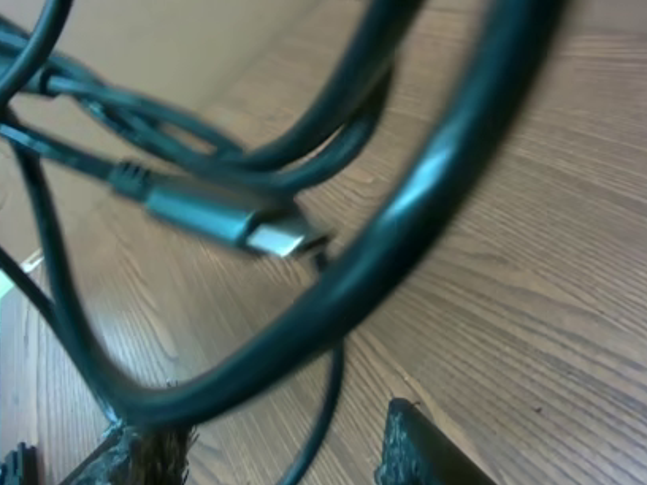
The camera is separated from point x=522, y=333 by 37.6 centimeters.
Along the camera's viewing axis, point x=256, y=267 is 56.7 centimeters out.
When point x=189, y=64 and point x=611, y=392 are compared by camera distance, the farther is point x=189, y=64.
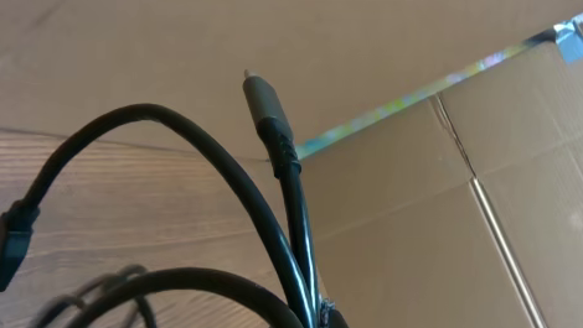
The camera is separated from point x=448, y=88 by 91.1 centimeters.
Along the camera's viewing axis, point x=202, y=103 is 61.8 centimeters out.
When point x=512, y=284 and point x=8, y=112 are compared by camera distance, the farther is point x=512, y=284.
